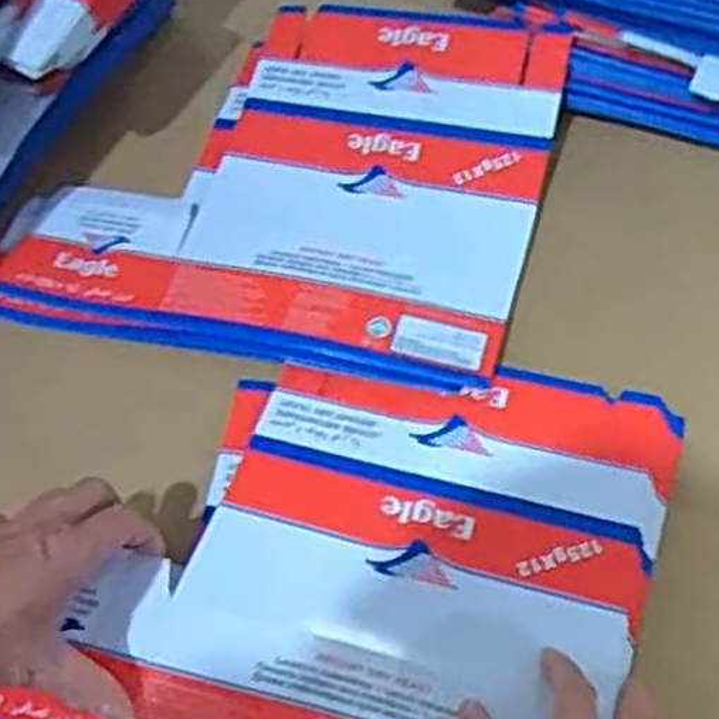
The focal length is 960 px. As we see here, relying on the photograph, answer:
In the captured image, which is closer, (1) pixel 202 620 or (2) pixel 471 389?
(1) pixel 202 620

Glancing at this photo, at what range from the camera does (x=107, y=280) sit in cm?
69.1

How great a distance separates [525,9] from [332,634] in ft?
1.633

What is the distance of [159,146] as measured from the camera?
2.582 feet

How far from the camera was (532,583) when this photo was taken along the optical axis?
1.743ft

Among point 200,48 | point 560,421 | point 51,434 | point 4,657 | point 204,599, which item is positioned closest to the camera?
point 4,657

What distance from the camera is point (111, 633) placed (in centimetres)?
51.5

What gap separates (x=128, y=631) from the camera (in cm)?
51.3

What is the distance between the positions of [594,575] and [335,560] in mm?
145

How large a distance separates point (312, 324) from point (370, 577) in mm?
180

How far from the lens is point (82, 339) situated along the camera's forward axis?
0.690 metres

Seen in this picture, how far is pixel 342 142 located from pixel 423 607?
0.365 metres

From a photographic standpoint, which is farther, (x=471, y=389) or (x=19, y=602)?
(x=471, y=389)

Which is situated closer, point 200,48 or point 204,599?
point 204,599

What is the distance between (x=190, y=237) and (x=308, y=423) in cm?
18.2

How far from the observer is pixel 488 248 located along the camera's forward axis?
0.651 m

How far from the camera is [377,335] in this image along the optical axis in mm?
630

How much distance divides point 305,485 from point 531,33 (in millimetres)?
387

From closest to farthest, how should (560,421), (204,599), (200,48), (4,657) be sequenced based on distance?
(4,657)
(204,599)
(560,421)
(200,48)

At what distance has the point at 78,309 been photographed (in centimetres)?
68.9

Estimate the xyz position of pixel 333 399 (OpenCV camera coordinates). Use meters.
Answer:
(-0.016, 0.025, 0.614)

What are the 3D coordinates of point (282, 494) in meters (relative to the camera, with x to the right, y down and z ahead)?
(-0.045, 0.080, 0.578)

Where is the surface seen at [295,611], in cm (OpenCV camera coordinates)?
(-3.4, 13.4, 51.8)
